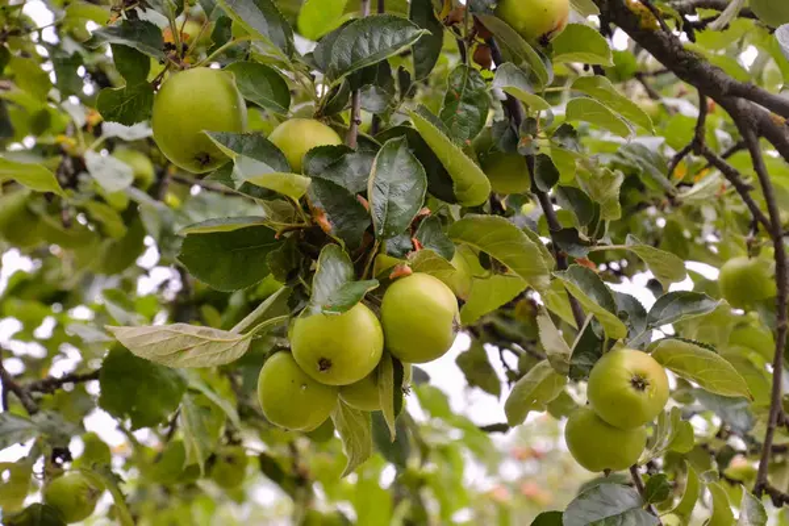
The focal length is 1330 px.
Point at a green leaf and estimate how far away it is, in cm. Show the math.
Location: (183, 345)
Opposite edges: (107, 329), (247, 349)
Size in pixels = √((247 - 107)² + (349 - 329)²) = 141 px
True size ≈ 9.3 cm
Distance from the camera = focal length × true size / size in pixels = 1330 × 9.3 / 141 = 87.7 cm
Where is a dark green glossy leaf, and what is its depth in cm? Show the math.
Location: (395, 188)
Opposite edges: (389, 237), (401, 138)
Size in pixels = √((401 - 389)² + (237 - 138)²) = 100 px
True size ≈ 6.4 cm
Distance from the camera = focal length × true size / size in pixels = 1330 × 6.4 / 100 = 85.1 cm
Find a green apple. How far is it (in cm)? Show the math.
Location: (196, 117)
Opposite edges: (179, 166), (213, 70)
Size in pixels = √((213 - 179)² + (166 - 70)²) = 102 px
True size ≈ 7.1 cm
Distance from the camera = focal length × true size / size in pixels = 1330 × 7.1 / 102 = 92.6 cm
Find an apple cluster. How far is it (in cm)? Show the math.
Location: (355, 353)
Opposite edges: (261, 405), (453, 295)
Size in pixels = √((453 - 261)² + (405 - 295)²) = 221 px
True size ≈ 14.1 cm
Distance from the camera = focal length × true size / size in pixels = 1330 × 14.1 / 221 = 84.9 cm
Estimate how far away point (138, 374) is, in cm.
134.8
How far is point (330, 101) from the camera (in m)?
0.943
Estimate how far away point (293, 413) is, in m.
0.877
